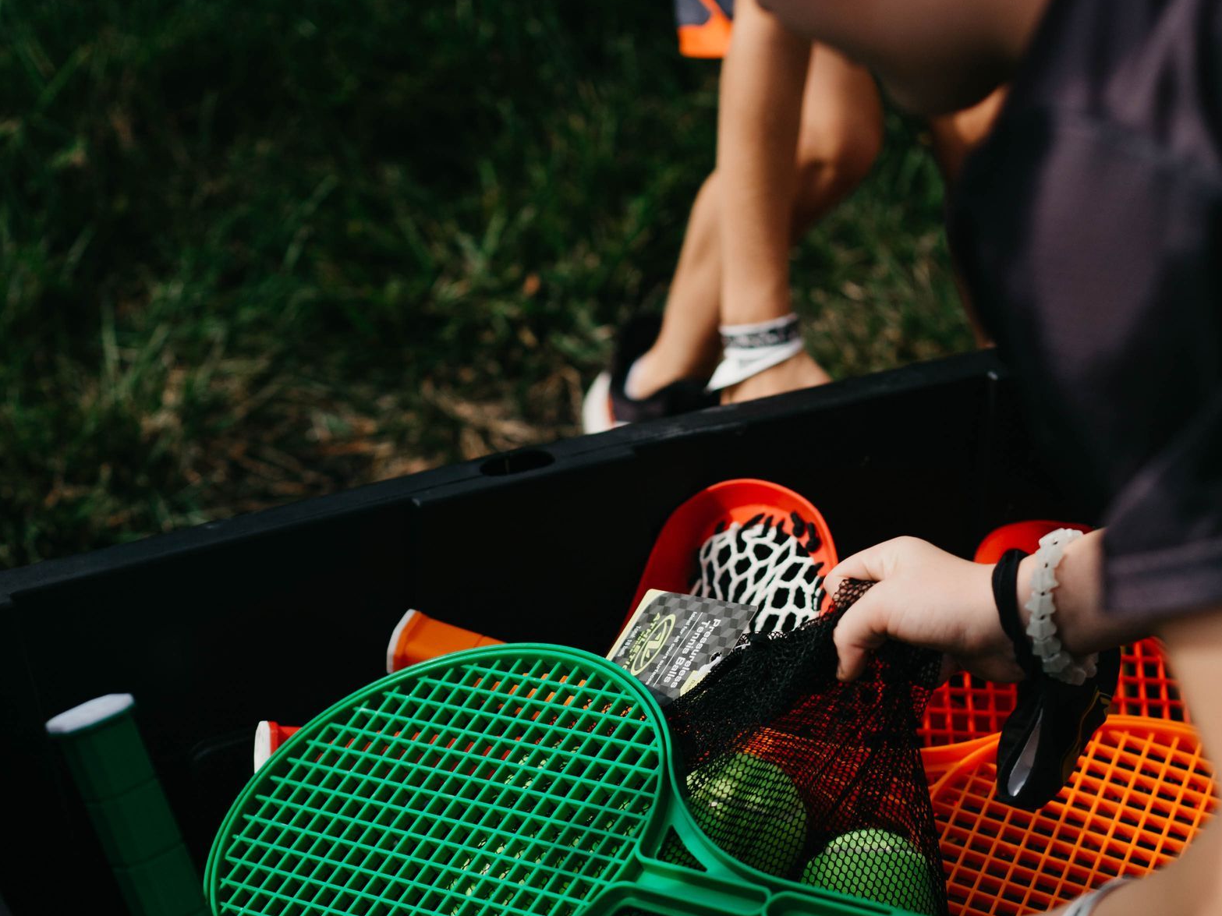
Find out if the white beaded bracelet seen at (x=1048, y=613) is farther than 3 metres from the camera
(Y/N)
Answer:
N
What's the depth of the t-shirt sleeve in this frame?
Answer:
1.08 metres
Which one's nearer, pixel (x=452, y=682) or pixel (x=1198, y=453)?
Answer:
pixel (x=1198, y=453)
